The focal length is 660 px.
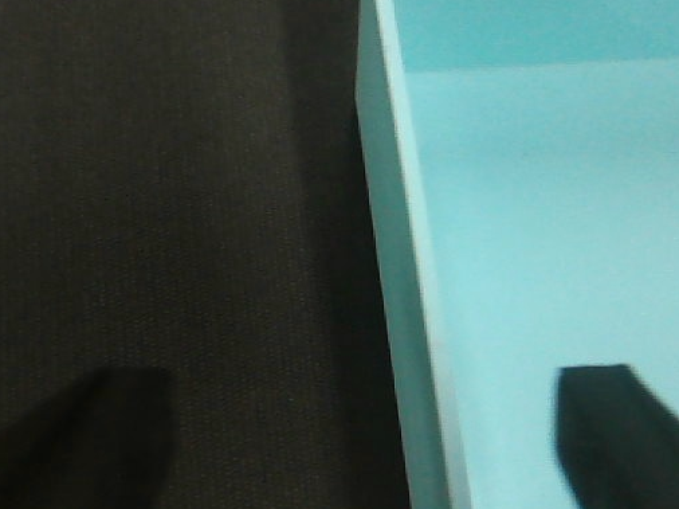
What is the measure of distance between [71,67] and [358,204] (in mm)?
120

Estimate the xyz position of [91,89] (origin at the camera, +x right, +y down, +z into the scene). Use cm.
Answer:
(-9.3, -6.2, 25.1)

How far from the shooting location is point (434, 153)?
0.845 feet

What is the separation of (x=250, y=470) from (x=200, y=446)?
0.018 metres

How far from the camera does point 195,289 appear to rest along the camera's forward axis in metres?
0.238

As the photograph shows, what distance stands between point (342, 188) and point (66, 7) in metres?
0.128

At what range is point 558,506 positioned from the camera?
0.749ft

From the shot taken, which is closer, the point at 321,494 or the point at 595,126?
the point at 321,494

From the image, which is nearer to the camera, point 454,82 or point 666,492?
point 666,492

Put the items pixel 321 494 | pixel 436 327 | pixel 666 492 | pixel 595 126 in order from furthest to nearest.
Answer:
1. pixel 595 126
2. pixel 321 494
3. pixel 436 327
4. pixel 666 492

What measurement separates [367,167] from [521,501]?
128mm

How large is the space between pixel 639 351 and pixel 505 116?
0.102m

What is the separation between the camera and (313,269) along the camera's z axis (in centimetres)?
24.4

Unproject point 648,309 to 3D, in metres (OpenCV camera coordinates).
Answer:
(0.115, 0.020, 0.249)

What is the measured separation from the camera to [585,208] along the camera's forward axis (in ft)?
0.842

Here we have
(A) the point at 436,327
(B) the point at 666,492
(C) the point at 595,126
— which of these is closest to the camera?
(B) the point at 666,492

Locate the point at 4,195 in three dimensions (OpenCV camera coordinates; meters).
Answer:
(-0.117, -0.021, 0.239)

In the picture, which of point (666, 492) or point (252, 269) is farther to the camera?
point (252, 269)

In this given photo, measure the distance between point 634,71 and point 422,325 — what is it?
0.189 meters

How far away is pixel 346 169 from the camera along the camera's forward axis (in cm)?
25.5

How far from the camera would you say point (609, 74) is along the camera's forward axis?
0.273m

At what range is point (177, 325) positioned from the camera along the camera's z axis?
9.24 inches

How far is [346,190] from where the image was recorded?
25.3cm
